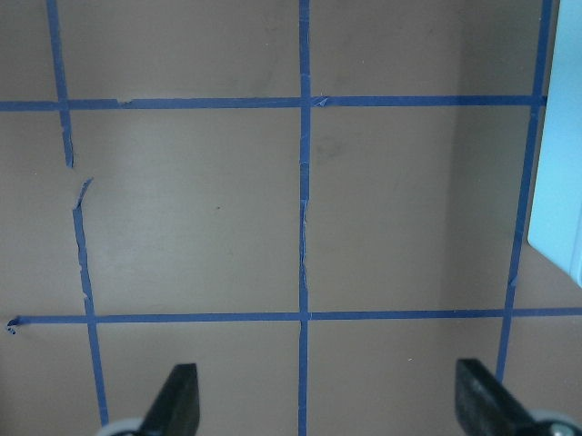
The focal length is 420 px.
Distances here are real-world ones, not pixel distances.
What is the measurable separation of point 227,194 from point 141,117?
0.117 meters

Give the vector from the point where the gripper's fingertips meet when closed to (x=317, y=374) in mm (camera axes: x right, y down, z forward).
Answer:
(18, 132, 352)

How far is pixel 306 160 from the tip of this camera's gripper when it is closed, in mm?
309

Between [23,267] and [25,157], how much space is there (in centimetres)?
12.5

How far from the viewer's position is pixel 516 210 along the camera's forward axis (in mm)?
463

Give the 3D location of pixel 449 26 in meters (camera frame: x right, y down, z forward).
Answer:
(0.154, -0.188, 0.414)

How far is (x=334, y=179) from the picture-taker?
452 mm

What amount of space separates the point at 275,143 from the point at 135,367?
0.317 metres

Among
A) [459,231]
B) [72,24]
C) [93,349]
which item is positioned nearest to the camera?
[72,24]

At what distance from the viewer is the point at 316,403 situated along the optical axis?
1.716 ft

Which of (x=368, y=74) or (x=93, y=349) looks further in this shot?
(x=93, y=349)

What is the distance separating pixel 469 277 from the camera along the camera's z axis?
482 millimetres

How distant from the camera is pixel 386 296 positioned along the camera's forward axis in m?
0.487

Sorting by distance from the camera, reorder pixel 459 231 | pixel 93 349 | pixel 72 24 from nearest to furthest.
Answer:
pixel 72 24, pixel 459 231, pixel 93 349

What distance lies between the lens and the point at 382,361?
509 mm

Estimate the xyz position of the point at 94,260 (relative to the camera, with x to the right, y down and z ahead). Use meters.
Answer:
(-0.222, 0.047, 0.471)

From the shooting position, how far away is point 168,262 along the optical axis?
47.3cm

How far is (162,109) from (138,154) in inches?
2.13

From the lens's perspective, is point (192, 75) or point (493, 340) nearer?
point (192, 75)

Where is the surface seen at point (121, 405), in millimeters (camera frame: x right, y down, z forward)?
(-212, 232, 521)

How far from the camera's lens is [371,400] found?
52.2 cm

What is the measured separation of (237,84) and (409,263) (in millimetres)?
269

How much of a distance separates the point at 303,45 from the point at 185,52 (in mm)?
117

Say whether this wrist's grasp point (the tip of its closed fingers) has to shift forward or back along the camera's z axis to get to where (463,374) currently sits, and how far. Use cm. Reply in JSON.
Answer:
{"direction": "back", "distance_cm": 2.3}

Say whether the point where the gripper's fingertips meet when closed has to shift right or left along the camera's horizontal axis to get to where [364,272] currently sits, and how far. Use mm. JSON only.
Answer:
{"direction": "right", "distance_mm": 69}

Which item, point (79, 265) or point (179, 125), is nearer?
point (179, 125)

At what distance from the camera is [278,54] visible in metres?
0.419
